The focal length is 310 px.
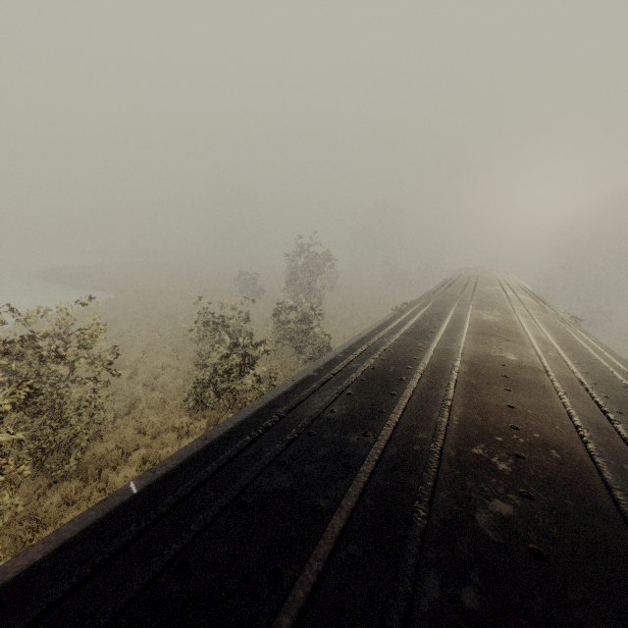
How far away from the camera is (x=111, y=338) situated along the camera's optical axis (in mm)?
17875

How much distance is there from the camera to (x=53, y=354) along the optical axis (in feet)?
22.4

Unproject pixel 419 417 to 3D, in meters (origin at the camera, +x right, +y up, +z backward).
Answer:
(0.73, -0.72, -2.18)

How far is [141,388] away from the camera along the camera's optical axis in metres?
12.3

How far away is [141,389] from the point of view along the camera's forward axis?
12312 mm

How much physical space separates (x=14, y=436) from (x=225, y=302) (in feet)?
80.7

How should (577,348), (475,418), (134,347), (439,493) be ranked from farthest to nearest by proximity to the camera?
(134,347) > (577,348) > (475,418) > (439,493)

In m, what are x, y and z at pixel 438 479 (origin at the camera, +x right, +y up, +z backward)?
(0.62, -0.83, -1.58)

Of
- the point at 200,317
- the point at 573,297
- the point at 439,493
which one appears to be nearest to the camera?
the point at 439,493

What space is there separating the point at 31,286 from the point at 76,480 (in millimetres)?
31644

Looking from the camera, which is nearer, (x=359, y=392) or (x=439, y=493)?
(x=439, y=493)

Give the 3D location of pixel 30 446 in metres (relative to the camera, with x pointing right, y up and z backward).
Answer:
(-6.46, -3.04, -7.17)

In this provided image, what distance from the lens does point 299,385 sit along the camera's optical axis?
115 inches

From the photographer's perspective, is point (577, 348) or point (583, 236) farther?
point (583, 236)

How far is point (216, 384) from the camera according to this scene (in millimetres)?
10211

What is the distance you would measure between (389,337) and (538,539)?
3256mm

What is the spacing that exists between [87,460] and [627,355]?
108 feet

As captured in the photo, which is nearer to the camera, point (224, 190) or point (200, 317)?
point (200, 317)

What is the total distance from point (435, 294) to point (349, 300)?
2633 cm
